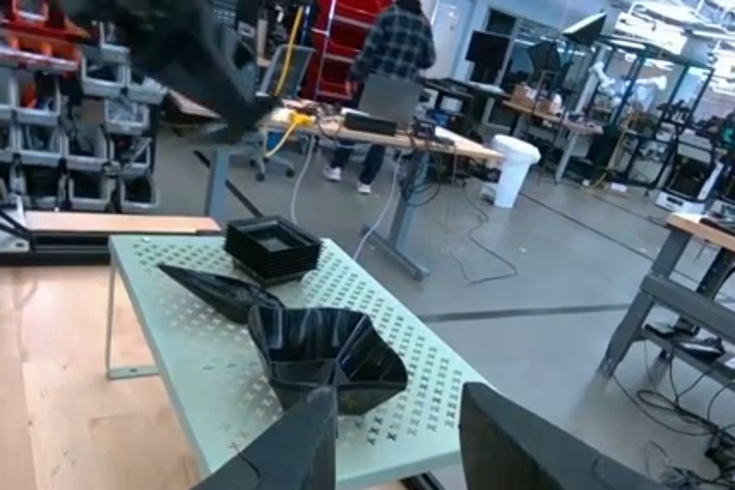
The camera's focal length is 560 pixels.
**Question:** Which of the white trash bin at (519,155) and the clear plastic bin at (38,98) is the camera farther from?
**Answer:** The white trash bin

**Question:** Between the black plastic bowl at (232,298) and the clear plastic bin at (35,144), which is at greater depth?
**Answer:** The clear plastic bin

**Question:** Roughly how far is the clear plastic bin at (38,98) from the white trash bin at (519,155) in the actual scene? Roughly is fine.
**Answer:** Around 377 centimeters

